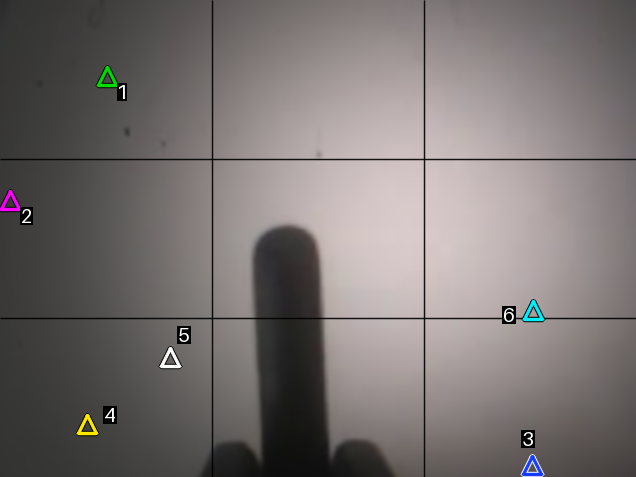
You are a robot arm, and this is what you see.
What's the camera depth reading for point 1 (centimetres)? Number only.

25.3

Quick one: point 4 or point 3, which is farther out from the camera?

point 4

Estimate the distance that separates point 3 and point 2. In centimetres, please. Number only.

20.4

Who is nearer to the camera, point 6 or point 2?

point 6

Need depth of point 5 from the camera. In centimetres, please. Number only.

24.4

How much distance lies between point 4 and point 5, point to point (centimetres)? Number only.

5.4

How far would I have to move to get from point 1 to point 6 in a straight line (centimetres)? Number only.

14.6

